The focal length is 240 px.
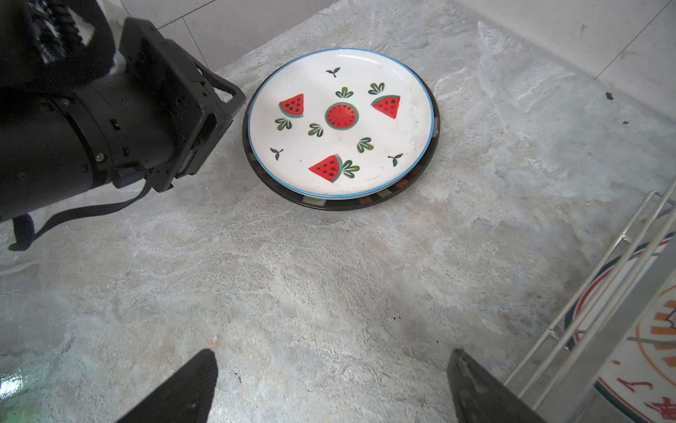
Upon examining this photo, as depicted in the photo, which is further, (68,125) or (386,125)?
(386,125)

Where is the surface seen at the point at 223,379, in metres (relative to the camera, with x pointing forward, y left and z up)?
(0.207, 0.088, -0.124)

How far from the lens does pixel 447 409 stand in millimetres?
188

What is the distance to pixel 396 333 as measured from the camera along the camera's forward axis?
21.1 cm

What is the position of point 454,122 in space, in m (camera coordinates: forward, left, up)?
(0.292, -0.159, 0.121)

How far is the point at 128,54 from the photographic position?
0.15 meters

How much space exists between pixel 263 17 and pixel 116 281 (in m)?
0.44

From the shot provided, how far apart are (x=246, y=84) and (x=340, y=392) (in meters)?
0.38

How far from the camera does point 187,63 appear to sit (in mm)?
159

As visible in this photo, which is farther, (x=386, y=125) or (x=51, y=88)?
(x=386, y=125)

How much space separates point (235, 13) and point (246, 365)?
0.47 metres

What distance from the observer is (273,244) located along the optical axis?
25.0 cm

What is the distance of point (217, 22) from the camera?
1.229ft

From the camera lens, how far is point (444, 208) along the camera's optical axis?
0.824 feet

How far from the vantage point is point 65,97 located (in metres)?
0.12

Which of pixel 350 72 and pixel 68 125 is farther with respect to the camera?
pixel 350 72

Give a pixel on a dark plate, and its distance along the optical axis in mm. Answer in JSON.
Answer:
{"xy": [329, 204], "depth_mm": 232}

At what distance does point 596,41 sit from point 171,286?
58.3cm
